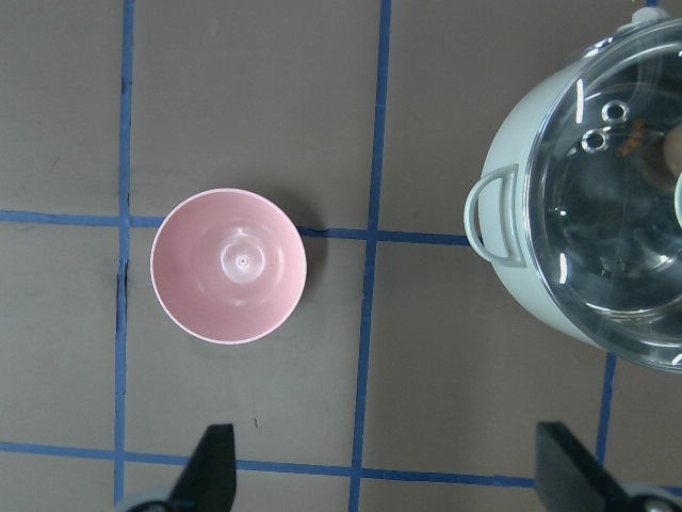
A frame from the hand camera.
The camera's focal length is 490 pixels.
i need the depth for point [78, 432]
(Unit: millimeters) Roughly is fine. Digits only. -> 495
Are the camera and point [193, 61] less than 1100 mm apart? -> yes
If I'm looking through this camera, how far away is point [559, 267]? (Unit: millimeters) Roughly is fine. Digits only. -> 352
